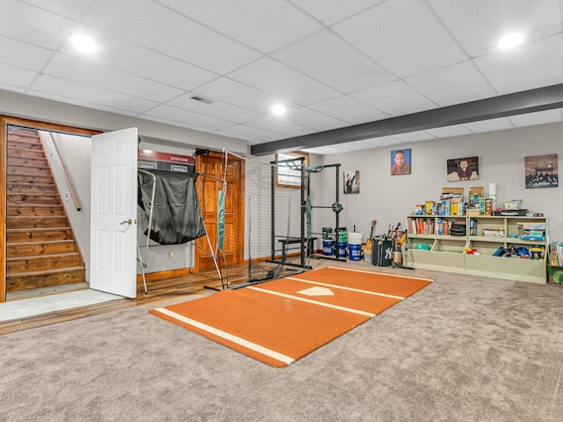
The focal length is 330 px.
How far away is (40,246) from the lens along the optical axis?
499 centimetres

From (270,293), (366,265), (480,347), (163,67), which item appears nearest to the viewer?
(480,347)

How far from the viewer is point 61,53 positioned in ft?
9.26

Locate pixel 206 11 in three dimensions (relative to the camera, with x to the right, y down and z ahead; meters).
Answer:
(-0.51, -1.37, 2.23)

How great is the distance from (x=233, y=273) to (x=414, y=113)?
12.3 ft

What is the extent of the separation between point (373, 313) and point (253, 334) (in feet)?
4.21

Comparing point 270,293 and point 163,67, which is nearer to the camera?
point 163,67

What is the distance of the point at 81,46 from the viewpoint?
106 inches

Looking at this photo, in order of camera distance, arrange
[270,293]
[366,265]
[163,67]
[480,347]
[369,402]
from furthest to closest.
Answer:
[366,265]
[270,293]
[163,67]
[480,347]
[369,402]

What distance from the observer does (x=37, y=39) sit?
2.58 m

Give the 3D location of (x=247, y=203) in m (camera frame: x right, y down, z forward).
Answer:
(-0.69, -0.15, 6.53)

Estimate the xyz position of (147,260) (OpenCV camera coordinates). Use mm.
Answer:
(-2014, 734, 4876)

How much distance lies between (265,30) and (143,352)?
2.59 m

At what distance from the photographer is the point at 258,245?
22.5 ft

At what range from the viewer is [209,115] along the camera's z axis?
4632 mm

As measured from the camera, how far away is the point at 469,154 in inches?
229

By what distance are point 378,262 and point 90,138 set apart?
17.6ft

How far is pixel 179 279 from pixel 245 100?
114 inches

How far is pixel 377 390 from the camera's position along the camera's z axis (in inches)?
75.8

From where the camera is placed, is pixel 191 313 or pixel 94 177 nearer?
pixel 191 313

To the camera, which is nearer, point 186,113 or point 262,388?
point 262,388

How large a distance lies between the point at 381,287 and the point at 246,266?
272 centimetres

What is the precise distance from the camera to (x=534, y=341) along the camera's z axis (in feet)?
8.67
